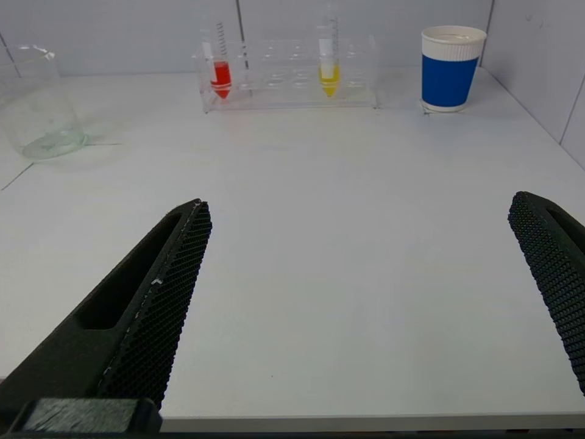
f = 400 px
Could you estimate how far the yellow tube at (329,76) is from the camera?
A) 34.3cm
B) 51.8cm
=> B)
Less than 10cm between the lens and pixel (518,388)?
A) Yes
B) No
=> B)
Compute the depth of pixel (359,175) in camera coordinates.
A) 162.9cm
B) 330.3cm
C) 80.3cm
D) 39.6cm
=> D)
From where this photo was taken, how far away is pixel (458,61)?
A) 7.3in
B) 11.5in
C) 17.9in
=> C)
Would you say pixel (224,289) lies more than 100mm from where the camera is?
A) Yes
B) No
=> A)
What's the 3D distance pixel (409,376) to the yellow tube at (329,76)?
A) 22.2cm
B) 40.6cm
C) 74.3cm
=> B)
